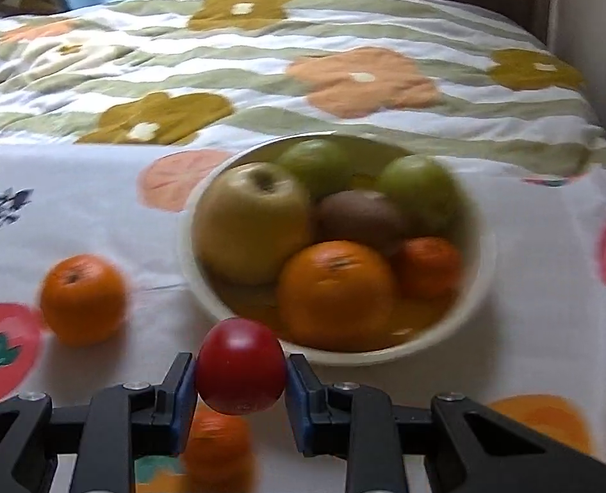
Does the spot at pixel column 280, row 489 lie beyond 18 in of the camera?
nope
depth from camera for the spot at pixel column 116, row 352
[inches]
10.8 in
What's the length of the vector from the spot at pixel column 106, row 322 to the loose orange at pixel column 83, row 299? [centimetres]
2.0 cm
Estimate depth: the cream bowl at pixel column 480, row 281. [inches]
10.7 in
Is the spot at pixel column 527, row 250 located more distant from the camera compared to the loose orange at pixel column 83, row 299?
yep
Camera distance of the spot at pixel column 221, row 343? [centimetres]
13.2 cm
